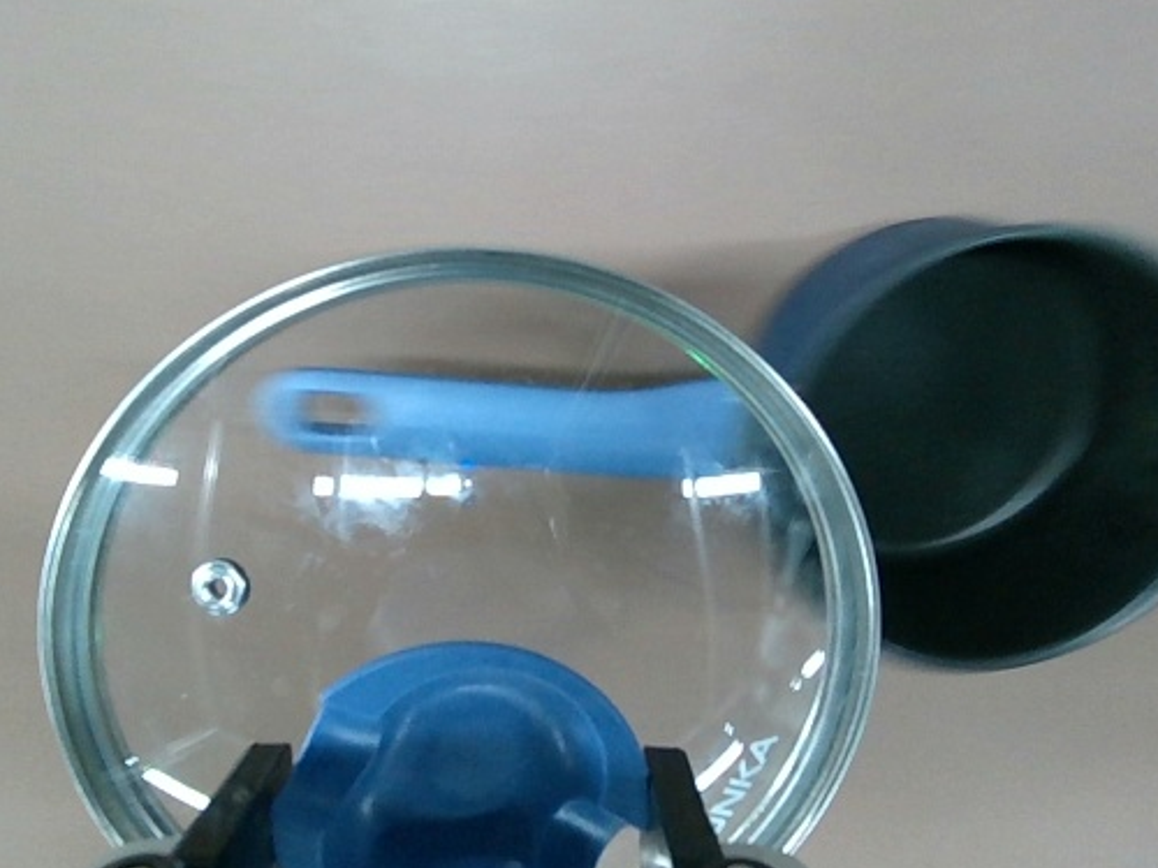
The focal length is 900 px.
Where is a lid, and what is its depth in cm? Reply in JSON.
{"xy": [413, 450], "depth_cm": 31.3}
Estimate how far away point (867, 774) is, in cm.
45.9
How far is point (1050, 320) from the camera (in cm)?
35.6
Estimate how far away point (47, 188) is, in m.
0.370
